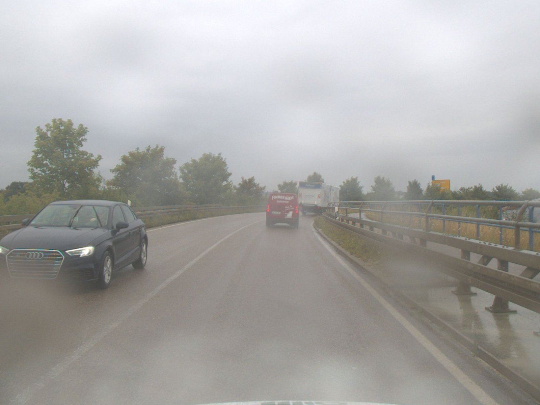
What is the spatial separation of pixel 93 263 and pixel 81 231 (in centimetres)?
63

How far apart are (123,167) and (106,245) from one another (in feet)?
116

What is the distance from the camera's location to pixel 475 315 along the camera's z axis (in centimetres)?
697

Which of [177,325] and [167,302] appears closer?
[177,325]

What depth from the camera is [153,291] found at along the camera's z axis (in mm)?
9183

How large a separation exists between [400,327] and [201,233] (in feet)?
61.4

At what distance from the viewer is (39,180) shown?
92.9 ft

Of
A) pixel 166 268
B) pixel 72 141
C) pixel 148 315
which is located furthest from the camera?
pixel 72 141

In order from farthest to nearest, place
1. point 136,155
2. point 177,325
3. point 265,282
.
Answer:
point 136,155 > point 265,282 > point 177,325

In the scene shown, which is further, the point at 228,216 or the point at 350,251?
the point at 228,216

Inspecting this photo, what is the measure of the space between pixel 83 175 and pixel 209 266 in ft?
59.1

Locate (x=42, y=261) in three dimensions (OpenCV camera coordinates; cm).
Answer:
(-380, 94, 915)

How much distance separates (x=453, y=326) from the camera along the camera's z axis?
6511 mm

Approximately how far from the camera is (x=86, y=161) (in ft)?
94.7

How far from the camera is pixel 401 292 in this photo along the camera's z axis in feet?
29.2

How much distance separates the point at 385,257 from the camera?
13.4 metres

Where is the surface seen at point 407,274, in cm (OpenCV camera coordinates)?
(270, 135, 1064)

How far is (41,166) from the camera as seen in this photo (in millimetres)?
27862

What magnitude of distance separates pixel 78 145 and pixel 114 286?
20.8m

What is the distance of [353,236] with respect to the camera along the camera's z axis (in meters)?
20.5

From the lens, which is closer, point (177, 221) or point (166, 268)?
point (166, 268)

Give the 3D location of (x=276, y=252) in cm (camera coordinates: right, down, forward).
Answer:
(21, 147, 1660)

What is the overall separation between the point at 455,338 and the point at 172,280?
5.87 m
